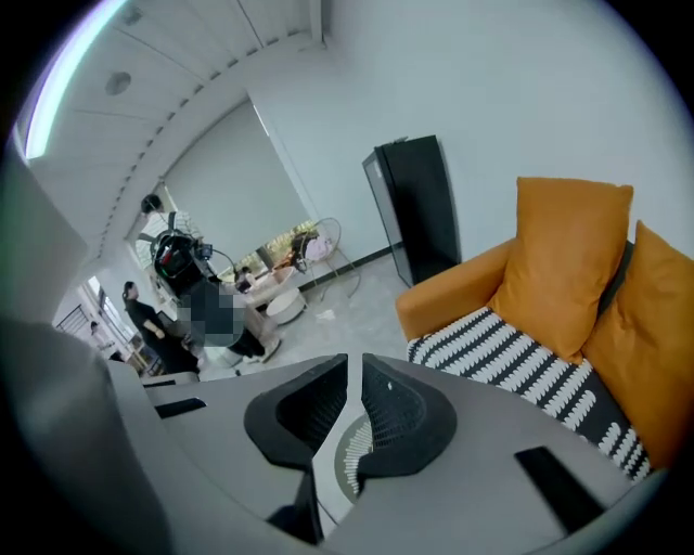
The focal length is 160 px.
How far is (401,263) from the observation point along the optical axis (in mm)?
1236

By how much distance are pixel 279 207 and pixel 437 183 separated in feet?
5.63

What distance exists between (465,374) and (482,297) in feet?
0.90

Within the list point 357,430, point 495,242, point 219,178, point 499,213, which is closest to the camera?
point 357,430

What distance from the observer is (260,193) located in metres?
1.65

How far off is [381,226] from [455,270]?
4.612 ft

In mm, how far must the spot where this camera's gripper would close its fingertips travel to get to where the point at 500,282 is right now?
636

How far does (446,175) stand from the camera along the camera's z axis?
0.81 m

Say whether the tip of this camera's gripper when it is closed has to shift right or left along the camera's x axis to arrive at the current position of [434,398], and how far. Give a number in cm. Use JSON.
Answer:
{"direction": "right", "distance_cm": 4.2}

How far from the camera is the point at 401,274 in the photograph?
1.40m

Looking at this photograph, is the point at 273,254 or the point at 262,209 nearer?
the point at 262,209

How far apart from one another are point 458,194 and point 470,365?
37.43 inches

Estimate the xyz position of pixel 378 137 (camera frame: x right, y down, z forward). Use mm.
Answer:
(226, -1375, 1277)

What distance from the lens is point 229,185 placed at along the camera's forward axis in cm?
153.7

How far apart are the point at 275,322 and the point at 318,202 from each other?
138.5cm

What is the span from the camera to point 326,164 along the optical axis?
1.46 meters

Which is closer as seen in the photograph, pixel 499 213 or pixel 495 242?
pixel 499 213

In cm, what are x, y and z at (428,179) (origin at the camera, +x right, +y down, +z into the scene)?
(42.5, -58.0, 81.6)

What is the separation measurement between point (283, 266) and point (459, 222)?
1.90 m

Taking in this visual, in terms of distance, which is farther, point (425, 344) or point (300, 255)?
point (300, 255)

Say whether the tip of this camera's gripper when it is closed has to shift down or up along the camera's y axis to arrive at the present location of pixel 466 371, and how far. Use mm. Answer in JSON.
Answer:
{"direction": "down", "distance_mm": 207}

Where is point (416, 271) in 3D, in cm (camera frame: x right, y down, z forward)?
(42.8, -5.4, 109.8)

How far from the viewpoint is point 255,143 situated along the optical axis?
1373mm

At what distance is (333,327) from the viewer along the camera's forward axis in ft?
4.33

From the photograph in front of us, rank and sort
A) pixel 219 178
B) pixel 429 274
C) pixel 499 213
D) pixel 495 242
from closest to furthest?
pixel 499 213 < pixel 495 242 < pixel 429 274 < pixel 219 178

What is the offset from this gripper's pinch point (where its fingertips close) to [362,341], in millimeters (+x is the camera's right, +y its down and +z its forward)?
(57, 381, 980)

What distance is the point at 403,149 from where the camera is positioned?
72.1 centimetres
